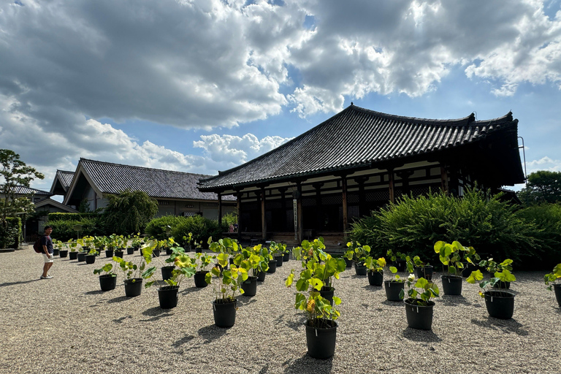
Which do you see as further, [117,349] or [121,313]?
[121,313]

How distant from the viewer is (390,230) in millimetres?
8047

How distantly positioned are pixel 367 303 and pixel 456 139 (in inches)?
253

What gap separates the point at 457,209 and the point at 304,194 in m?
8.12

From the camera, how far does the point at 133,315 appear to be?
14.6ft

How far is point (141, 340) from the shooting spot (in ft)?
11.3

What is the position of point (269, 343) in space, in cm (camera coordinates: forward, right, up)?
(330, -13, -173)

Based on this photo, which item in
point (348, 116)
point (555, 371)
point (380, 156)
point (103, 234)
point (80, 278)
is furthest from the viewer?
point (103, 234)

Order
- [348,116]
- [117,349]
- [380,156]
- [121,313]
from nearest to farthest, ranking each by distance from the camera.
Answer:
[117,349], [121,313], [380,156], [348,116]

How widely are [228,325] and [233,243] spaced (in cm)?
188

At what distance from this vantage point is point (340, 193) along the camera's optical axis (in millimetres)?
13047

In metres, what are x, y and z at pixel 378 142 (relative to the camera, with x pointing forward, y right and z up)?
(12.18, 3.97, 1.83)

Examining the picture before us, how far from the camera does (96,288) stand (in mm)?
6422

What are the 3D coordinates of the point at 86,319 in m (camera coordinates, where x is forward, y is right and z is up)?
(4.31, -2.79, -1.91)

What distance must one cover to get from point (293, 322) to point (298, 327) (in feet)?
0.63

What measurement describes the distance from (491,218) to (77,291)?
9249mm

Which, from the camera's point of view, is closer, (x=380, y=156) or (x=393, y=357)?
(x=393, y=357)

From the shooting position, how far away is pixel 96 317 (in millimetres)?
4395

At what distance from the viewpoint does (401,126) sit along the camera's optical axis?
500 inches

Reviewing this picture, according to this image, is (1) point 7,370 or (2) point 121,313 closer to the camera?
(1) point 7,370

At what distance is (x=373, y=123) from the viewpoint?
1444 centimetres

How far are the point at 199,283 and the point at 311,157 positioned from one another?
29.5ft

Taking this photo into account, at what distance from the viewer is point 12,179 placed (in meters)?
16.6
